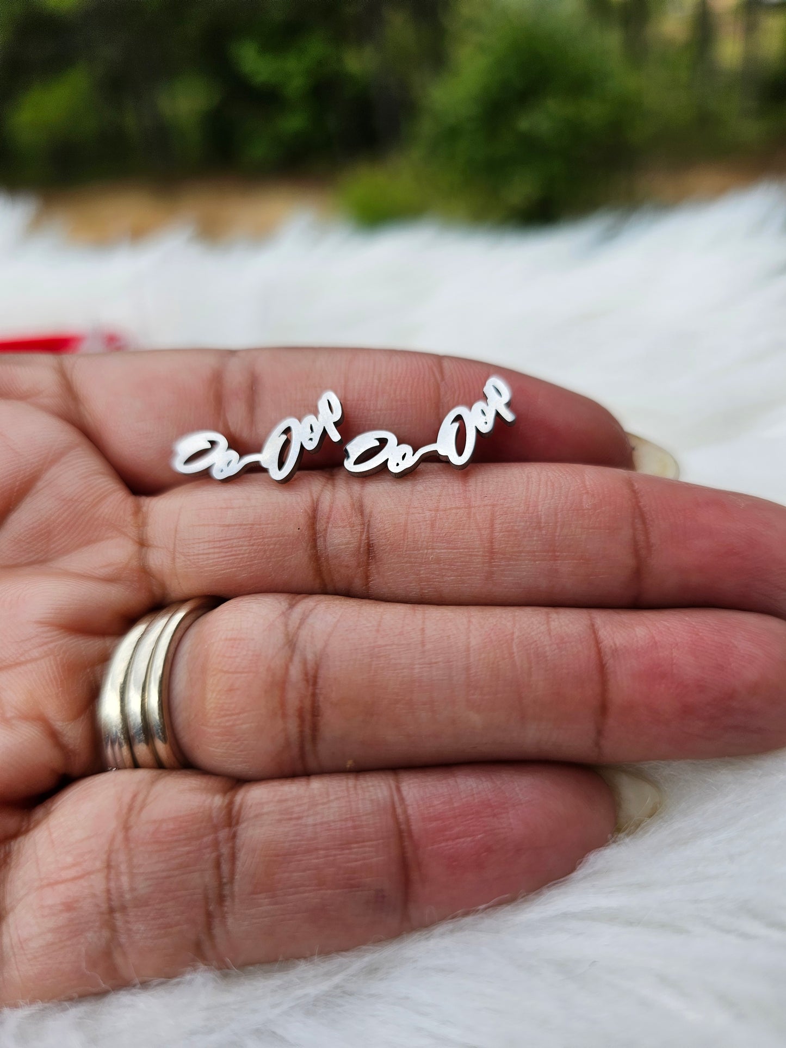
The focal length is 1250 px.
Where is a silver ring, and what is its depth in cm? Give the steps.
Position in the image: (144, 690)
Edges: (124, 766), (170, 605)
Size in pixels = sqrt((170 - 124)^2 + (766 - 605)^2) = 167 px
Physical size: about 1.9 cm
Depth = focal length * physical size / size in pixels = 1250 * 1.9 / 167 = 14.2 cm
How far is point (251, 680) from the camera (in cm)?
13.9
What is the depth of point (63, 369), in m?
0.172
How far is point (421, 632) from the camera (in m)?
0.141
